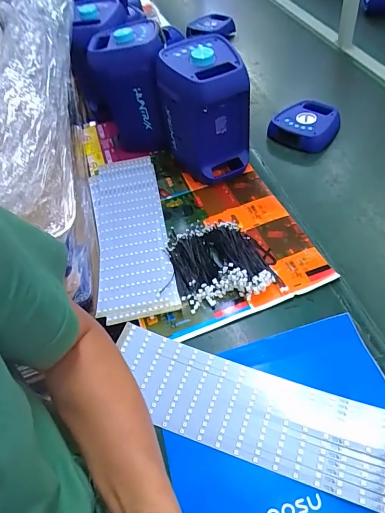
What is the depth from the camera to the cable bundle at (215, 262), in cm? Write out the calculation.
Edges: (177, 289), (275, 261)
Real size across the line of sight ≈ 19.9 cm
Size in the image = √((275 − 177)² + (289 − 261)²) = 102 px
Focal length ≈ 360 px
Distance from the camera = focal length × real size / size in the image = 360 × 19.9 / 102 = 70.2 cm
